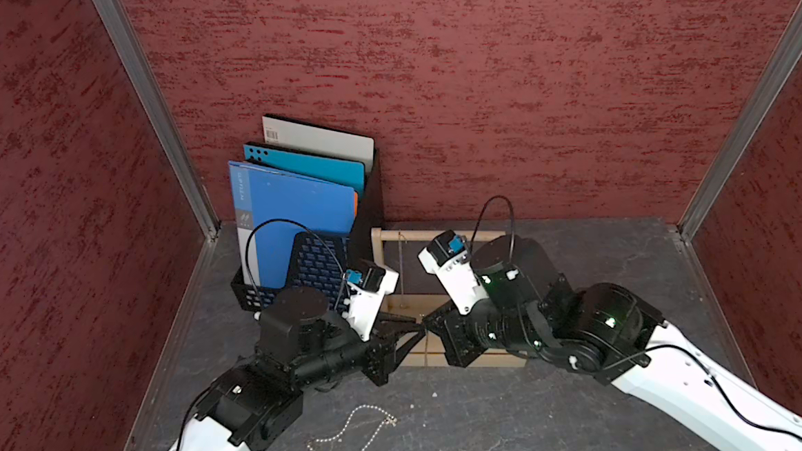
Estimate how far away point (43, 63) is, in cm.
72.5
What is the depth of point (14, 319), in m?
0.677
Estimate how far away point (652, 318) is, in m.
0.452
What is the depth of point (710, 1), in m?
0.862
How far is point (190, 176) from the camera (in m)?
1.125
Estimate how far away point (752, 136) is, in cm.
103.8
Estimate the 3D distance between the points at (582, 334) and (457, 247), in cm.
17.6
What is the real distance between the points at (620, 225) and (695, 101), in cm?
32.5
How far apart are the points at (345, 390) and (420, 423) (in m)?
0.160
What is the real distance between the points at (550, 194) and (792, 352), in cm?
57.7
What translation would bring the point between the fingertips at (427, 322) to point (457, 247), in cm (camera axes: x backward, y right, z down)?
11.0, 3.3, -9.4
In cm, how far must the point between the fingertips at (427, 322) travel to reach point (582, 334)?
26.5
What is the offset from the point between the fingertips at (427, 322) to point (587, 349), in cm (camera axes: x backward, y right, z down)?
22.7, 14.0, 0.1
